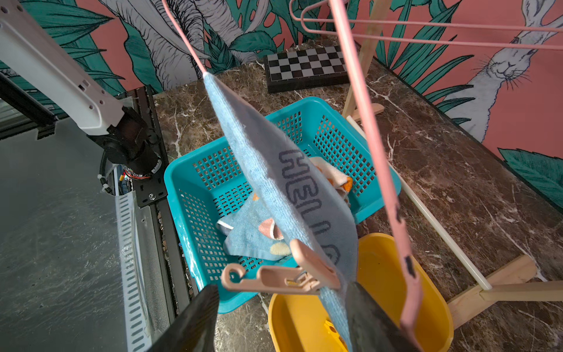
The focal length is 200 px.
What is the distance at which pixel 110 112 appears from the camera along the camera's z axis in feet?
1.089

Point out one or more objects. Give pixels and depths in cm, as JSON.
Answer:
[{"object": "checkerboard plate", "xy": [308, 65], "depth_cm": 60.0}]

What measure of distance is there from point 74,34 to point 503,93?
100.7 cm

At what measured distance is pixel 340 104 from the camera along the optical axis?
55.8cm

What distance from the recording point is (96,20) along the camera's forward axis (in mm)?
478

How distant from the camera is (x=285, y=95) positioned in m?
0.585

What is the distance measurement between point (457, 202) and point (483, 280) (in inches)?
5.62

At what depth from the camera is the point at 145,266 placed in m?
0.378

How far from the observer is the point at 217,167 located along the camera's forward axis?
409 millimetres

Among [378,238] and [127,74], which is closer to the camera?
[378,238]

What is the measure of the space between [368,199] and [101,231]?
1.781ft

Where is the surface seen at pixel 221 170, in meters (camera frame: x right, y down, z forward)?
(-0.122, -0.021, 0.421)

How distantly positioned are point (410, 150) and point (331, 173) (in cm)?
24.2

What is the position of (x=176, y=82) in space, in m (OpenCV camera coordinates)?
(-0.345, -0.310, 0.663)

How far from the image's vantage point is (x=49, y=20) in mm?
448

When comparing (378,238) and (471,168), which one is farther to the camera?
(471,168)

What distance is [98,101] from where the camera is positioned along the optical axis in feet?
1.034

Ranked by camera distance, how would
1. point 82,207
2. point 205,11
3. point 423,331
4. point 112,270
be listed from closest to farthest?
point 423,331 < point 112,270 < point 82,207 < point 205,11
